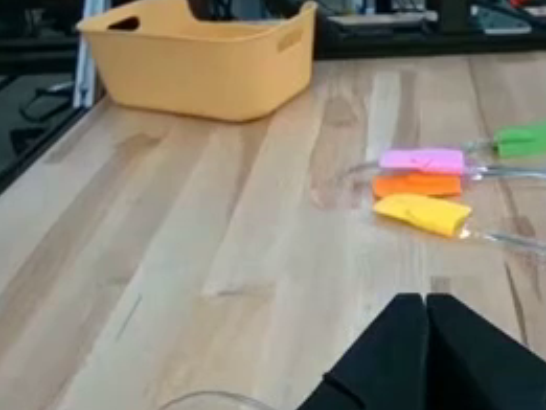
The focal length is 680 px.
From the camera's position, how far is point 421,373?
75 mm

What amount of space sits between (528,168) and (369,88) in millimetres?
216

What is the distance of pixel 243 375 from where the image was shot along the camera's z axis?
332 millimetres

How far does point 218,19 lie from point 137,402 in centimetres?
53.6

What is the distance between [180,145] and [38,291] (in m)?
0.200

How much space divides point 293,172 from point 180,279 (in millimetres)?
142

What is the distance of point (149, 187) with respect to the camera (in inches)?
20.58

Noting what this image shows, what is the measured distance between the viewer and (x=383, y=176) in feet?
1.592

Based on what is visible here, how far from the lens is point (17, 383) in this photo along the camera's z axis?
35.3 centimetres

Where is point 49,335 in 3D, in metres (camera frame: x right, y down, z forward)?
(-0.117, 0.070, 0.382)

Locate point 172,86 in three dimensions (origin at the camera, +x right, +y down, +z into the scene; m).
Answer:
(-0.086, -0.104, 0.624)

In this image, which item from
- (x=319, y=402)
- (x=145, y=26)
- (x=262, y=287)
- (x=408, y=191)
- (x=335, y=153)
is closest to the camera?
(x=319, y=402)

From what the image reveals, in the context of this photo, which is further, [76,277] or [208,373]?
[76,277]

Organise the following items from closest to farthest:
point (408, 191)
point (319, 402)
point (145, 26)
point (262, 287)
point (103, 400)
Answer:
point (319, 402) → point (103, 400) → point (262, 287) → point (408, 191) → point (145, 26)

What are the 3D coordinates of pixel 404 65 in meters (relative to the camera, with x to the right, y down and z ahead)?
(0.137, -0.144, 0.694)

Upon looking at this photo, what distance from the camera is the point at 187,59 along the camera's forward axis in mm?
601

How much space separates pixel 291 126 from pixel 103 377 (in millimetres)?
304

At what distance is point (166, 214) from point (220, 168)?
0.071 m

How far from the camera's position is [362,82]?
2.181 ft

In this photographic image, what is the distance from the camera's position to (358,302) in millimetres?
367

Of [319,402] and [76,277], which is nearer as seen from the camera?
[319,402]

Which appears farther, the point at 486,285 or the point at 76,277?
the point at 76,277

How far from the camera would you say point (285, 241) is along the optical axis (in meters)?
0.431
